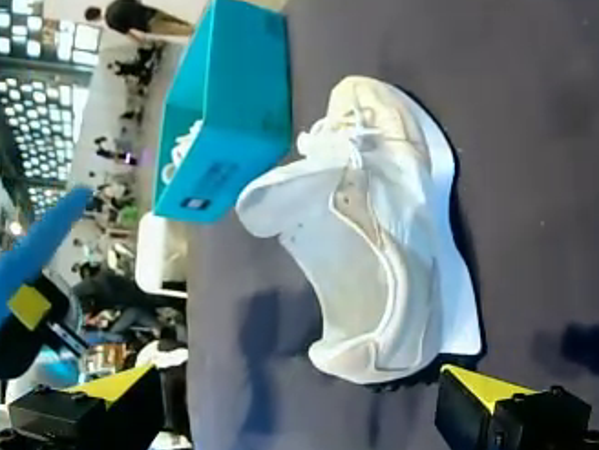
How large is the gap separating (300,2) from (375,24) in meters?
0.257

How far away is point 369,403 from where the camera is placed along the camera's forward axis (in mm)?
354

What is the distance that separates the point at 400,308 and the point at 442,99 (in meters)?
0.199

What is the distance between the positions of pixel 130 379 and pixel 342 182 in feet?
0.661

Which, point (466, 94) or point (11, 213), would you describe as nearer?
point (466, 94)

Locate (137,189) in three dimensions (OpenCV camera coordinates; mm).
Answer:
(-2980, -665, 6635)

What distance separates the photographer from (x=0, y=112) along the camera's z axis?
5992 mm

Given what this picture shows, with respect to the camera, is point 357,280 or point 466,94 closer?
point 357,280

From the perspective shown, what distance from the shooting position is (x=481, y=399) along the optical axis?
0.079m

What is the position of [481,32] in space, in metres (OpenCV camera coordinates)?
(0.160, -0.171, 0.281)

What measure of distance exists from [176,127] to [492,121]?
0.764m

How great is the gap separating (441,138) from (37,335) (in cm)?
39.1

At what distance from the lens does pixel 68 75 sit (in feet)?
21.554

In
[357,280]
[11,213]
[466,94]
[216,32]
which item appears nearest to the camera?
[357,280]

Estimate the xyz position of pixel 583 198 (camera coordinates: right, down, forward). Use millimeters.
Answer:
(186, -18, 201)

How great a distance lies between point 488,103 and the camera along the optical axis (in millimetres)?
275

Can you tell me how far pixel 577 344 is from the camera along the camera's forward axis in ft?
0.627

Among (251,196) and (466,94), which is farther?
(466,94)

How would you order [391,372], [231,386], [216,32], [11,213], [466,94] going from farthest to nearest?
[11,213] → [231,386] → [216,32] → [466,94] → [391,372]

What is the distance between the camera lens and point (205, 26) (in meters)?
0.650

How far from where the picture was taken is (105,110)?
6908 millimetres

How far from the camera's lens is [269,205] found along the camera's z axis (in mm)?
263

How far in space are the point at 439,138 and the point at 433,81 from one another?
0.067 meters
